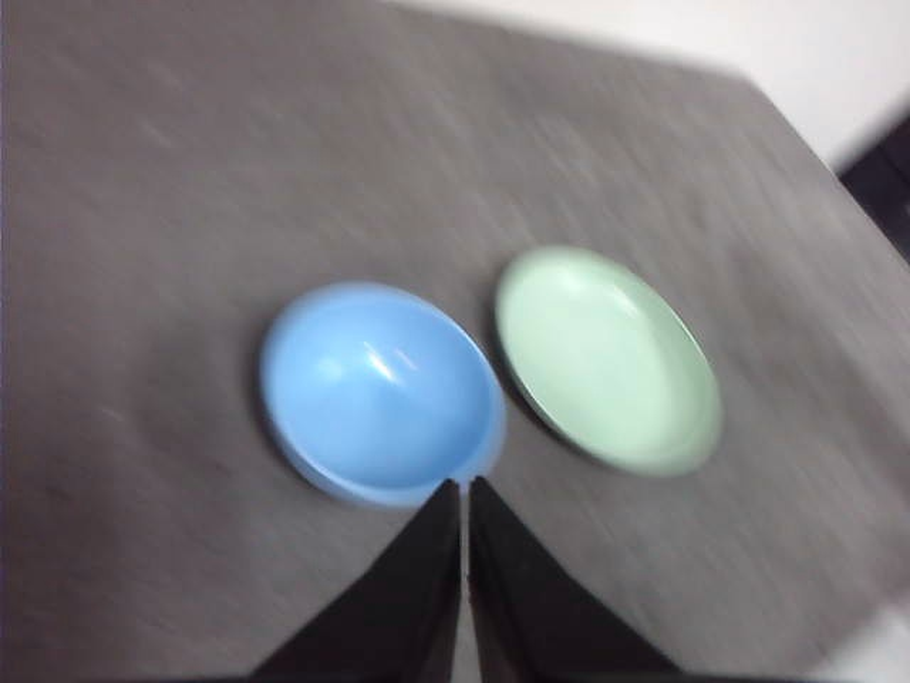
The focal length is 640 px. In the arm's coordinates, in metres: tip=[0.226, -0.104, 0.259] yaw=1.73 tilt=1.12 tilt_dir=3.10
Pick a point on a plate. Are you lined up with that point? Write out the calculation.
Plate: at (609, 356)
Where the gripper would land if lowered vertically: below the picture
Gap right in the picture: about 0.223 m
Gap up in the picture: about 0.285 m
Picture right, in the arm's axes = (cos(yaw), sin(yaw)) = (cos(1.73), sin(1.73)) = (-0.159, 0.987)
Picture up, in the arm's axes = (-sin(yaw), cos(yaw)) = (-0.987, -0.159)
Move = gap right * picture right + gap up * picture up = 0.223 * (-0.159, 0.987) + 0.285 * (-0.987, -0.159) = (-0.317, 0.175) m
Target = tip + move = (0.226, -0.104) + (-0.317, 0.175) = (-0.091, 0.071) m
Distance to move = sqrt((-0.317)^2 + 0.175^2) = 0.362 m
Lined up (within 0.02 m)? 0.362 >= 0.02, so no
